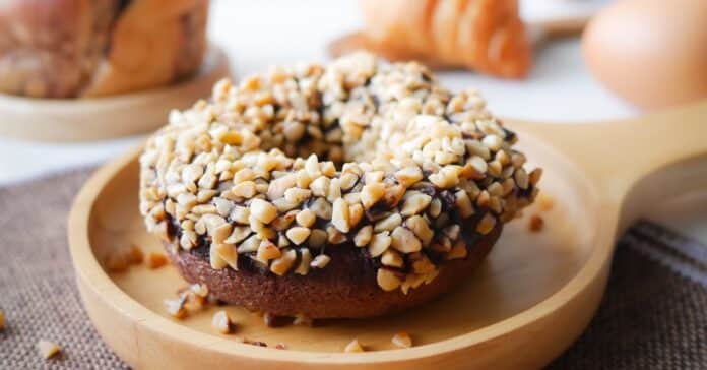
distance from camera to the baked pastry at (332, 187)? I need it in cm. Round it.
26
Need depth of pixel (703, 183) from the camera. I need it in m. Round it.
0.33
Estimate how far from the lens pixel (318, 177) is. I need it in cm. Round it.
27
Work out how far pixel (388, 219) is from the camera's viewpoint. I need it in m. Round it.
0.26
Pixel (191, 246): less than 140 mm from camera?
No
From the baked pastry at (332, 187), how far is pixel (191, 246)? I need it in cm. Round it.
3
